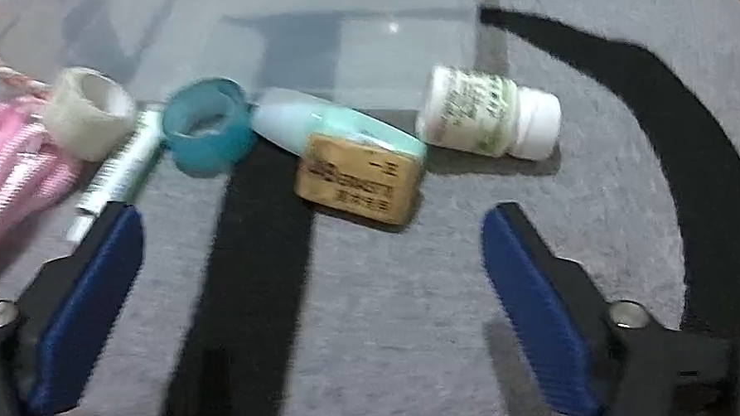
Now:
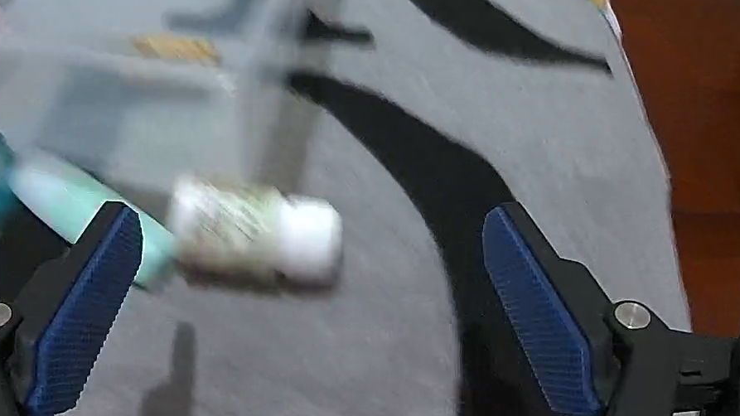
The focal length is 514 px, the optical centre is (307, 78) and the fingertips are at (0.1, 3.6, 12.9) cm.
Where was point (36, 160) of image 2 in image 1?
[270, 95]
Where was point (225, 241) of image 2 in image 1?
[476, 120]
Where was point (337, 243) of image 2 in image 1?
[559, 117]
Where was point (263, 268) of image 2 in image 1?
[505, 143]
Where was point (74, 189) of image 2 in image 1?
[321, 111]
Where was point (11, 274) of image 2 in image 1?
[261, 200]
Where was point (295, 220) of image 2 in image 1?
[527, 101]
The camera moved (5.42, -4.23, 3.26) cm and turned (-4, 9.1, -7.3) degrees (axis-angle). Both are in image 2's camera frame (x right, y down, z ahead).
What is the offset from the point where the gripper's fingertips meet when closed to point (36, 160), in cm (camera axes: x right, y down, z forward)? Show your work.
In image 1: (270, 95)
Lens distortion: too large to triangulate
Estimated depth ≈ 17.4 cm
Right of the camera ≈ -10.3 cm
Down from the camera ≈ 3.1 cm
Offset = (right, down, depth) - fingertips = (-10.3, 3.1, 17.4) - (0.1, 3.6, 12.9) = (-10.4, -0.5, 4.5) cm
Would the fingertips close on that exact spot? no
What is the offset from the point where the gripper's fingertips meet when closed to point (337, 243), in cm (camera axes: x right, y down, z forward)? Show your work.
In image 1: (559, 117)
Lens distortion: significant, but it mostly cancels in the depth
Without the rotation = (559, 117) rotated by (4, -9.1, 7.3) degrees = (459, 104)
Shift in y = 104 - 243 = -139 px
Pixels from centre = 104 - 78 = 26 px
Depth = (focal length · move down - pixels from centre · move ahead) / shift = (514 · (-4.23) - 26 · 3.26) / (-139) = (-2174.22 - 84.76) / (-139) = -2258.98 / (-139) = 16.3 cm
Right of the camera ≈ 1.0 cm
Down from the camera ≈ 5.4 cm
Offset = (right, down, depth) - fingertips = (1.0, 5.4, 16.3) - (0.1, 3.6, 12.9) = (0.9, 1.8, 3.4) cm
Would the fingertips close on that exact spot? no
